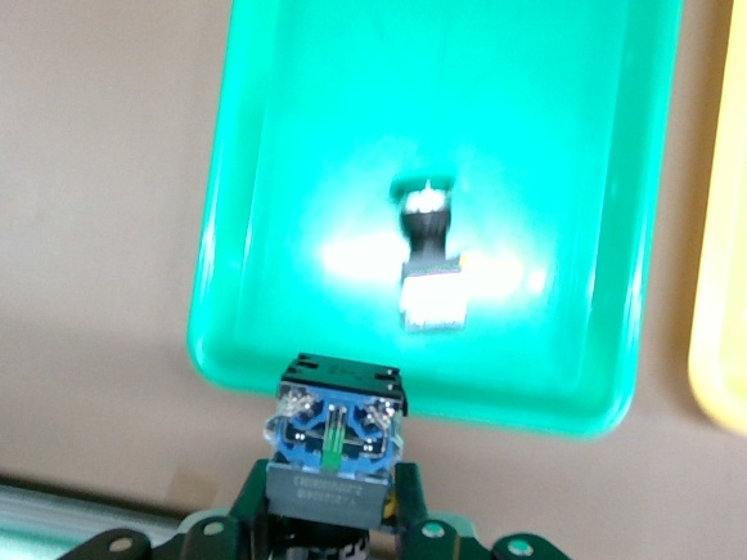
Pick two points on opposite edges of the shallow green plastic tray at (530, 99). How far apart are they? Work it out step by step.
Real size ≈ 24.9 cm
Edges: (211, 166), (652, 221)
Size in pixels = √((652 - 211)² + (221 - 166)²) = 444 px
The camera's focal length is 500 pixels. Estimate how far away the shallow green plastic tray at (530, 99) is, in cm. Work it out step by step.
Distance from the camera = focal length × real size / size in pixels = 500 × 24.9 / 444 = 28.0 cm
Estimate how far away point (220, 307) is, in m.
0.30
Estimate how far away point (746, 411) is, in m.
0.27
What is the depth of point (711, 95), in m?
0.29
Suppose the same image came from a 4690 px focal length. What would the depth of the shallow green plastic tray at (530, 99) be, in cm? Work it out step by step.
Distance from the camera = focal length × real size / size in pixels = 4690 × 24.9 / 444 = 263.0 cm
